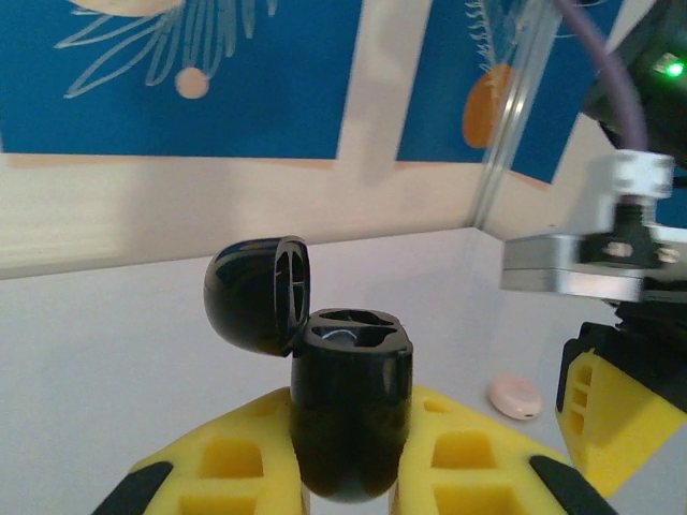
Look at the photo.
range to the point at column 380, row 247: 28 in
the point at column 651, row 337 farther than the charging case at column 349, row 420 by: 5 in
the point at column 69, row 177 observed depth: 18 in
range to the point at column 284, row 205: 25 in
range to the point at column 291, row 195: 25 in
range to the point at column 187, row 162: 21 in
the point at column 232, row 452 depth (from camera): 3 in
